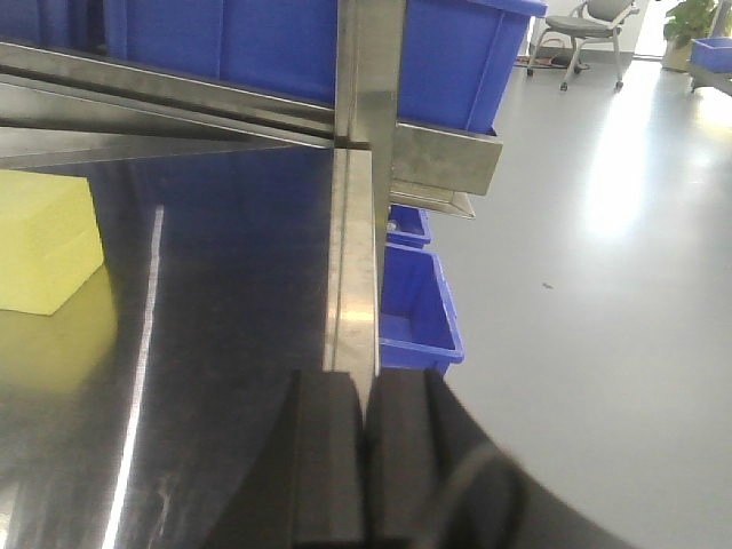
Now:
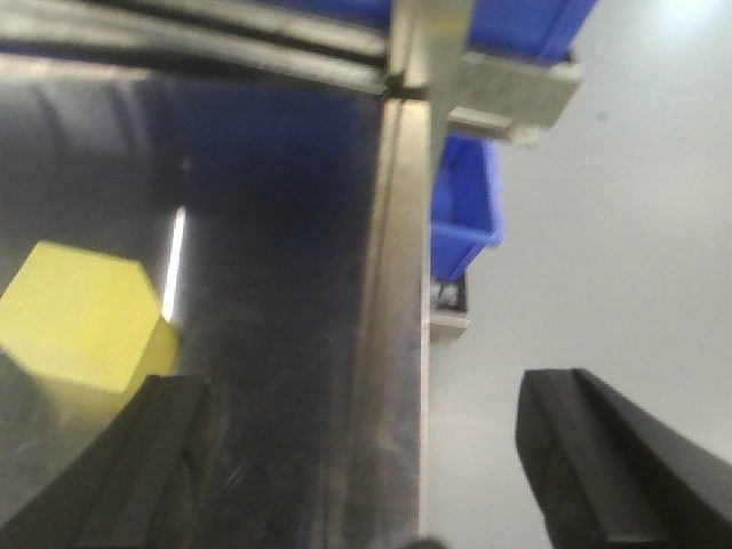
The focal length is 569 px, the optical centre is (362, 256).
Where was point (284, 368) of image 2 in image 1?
[235, 277]
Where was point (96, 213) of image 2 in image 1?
hidden
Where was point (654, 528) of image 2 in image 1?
on the gripper
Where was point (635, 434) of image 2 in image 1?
on the gripper
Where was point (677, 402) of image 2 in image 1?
[684, 516]
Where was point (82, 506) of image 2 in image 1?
on the gripper
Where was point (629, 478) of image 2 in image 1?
on the gripper
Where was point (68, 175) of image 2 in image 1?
hidden
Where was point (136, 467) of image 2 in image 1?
on the gripper
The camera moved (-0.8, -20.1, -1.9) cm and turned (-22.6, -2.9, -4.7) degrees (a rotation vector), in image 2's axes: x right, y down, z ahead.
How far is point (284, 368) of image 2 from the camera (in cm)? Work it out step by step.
In image 1: (235, 277)
Lens distortion: small
With the camera's turn undone = (235, 277) rotated by (22.6, 2.9, 4.7) degrees = (266, 34)
Parallax in y = 34 - 368 = -334 px
Pixels from centre = 34 - 256 = -222 px
Depth = (focal length * move down - pixels from centre * move ahead) / parallax = (569 * (-20.1) - (-222) * (-1.9)) / (-334) = (-11436.9 - 421.8) / (-334) = -11858.7 / (-334) = 35.5 cm
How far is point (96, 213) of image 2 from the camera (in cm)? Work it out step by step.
In image 1: hidden, so can't triangulate
Depth by eye ≈ 41.8 cm
